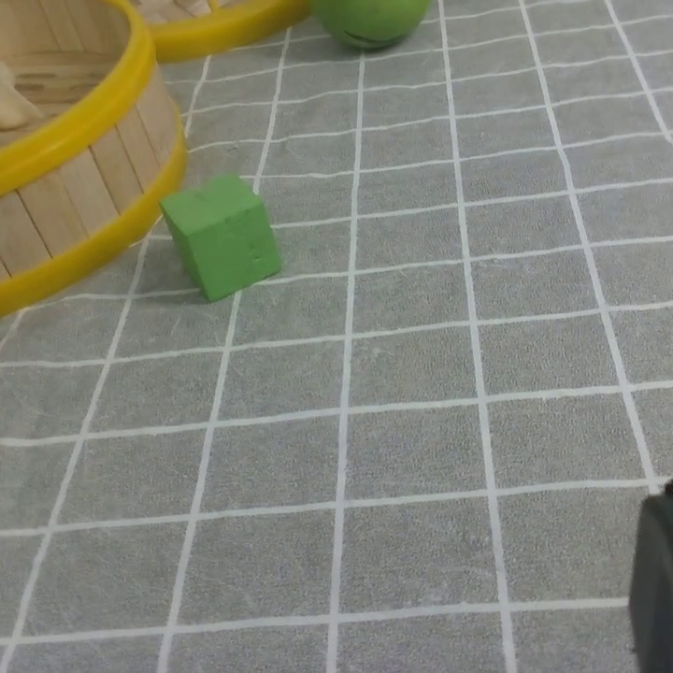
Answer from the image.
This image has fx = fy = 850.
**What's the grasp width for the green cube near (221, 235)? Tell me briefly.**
It's about 3.9 centimetres across.

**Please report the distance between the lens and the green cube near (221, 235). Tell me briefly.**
I'd estimate 34.1 centimetres.

